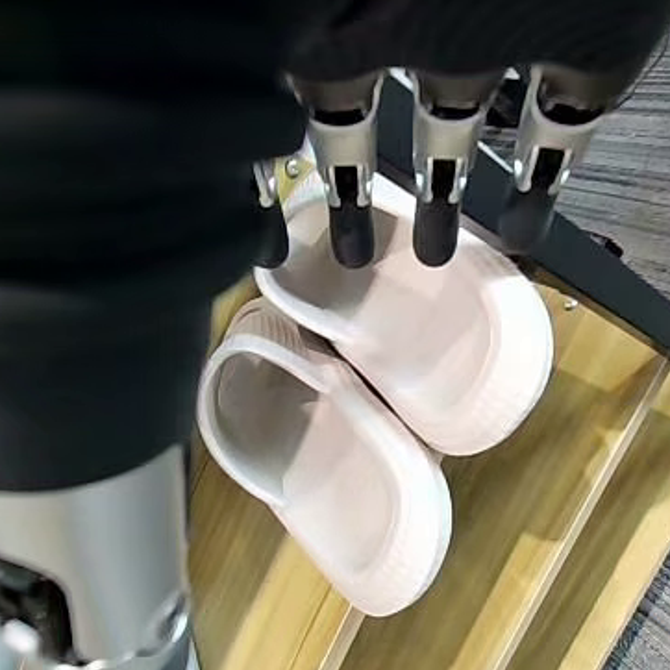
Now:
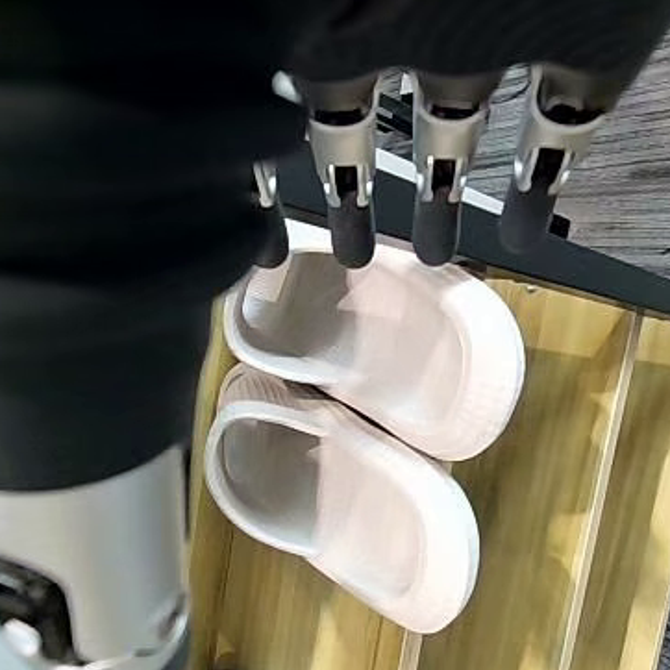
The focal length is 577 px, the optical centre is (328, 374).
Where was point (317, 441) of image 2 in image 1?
[315, 396]
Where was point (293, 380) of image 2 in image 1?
[308, 328]
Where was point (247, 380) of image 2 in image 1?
[262, 316]
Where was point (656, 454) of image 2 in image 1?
[640, 504]
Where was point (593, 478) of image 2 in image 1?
[574, 509]
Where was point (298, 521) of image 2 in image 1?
[275, 469]
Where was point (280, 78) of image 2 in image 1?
on the gripper
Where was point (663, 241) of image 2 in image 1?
out of view
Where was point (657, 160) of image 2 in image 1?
out of view
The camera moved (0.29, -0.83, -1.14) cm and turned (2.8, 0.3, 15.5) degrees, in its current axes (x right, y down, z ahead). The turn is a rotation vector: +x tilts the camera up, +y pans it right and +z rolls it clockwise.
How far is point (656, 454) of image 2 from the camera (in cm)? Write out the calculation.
In image 1: (640, 504)
Lens distortion: small
Without the rotation = (640, 504) rotated by (-2.8, -0.3, -15.5) degrees = (666, 444)
Disparity in x = 666 - 656 = 10 px
Pixels from centre = 666 - 328 = 338 px
Depth = (focal length × move right - pixels from centre × move ahead) / disparity = (577 × 0.29 - 338 × (-1.14)) / 10 = (167.33 - (-385.32)) / 10 = 552.65 / 10 = 55.3 cm
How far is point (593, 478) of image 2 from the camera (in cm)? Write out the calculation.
In image 1: (574, 509)
Lens distortion: small
Without the rotation = (574, 509) rotated by (-2.8, -0.3, -15.5) degrees = (604, 467)
Disparity in x = 604 - 593 = 11 px
Pixels from centre = 604 - 328 = 276 px
Depth = (focal length × move right - pixels from centre × move ahead) / disparity = (577 × 0.29 - 276 × (-1.14)) / 11 = (167.33 - (-314.64)) / 11 = 481.97 / 11 = 43.8 cm
